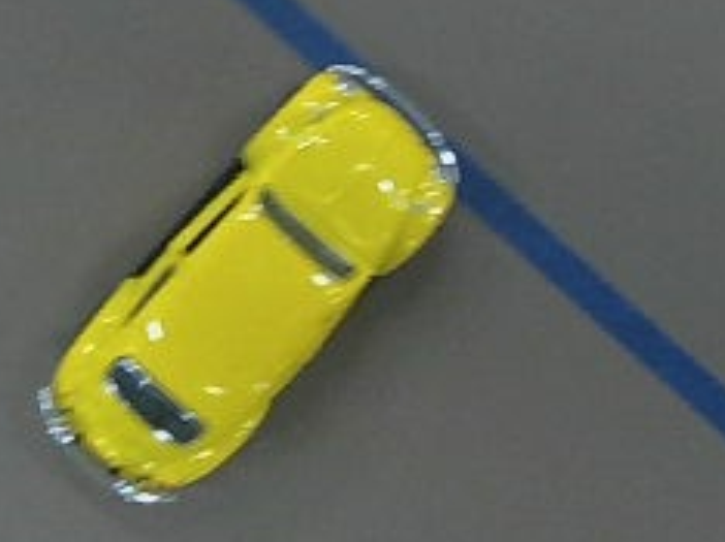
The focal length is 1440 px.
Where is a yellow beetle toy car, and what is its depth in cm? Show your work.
Position in the image: (329, 196)
Endpoints: (179, 223), (317, 347)
Size in the image = √((317 − 179)² + (347 − 223)²) = 186 px
Physical size ≈ 4.4 cm
Depth = focal length × physical size ÷ size in the image = 1440 × 4.4 ÷ 186 = 34.1 cm
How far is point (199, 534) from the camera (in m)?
0.359
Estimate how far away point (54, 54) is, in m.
0.354
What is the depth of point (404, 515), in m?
0.367
